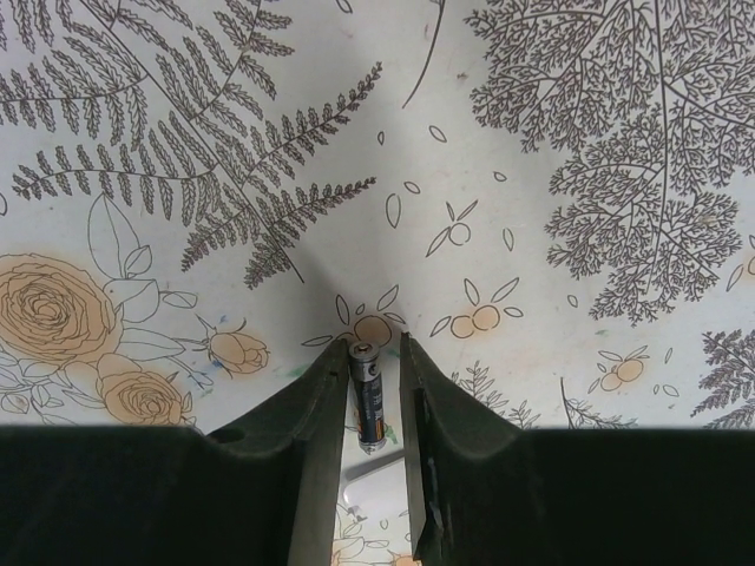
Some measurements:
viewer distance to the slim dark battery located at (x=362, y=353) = 15.1 centimetres.
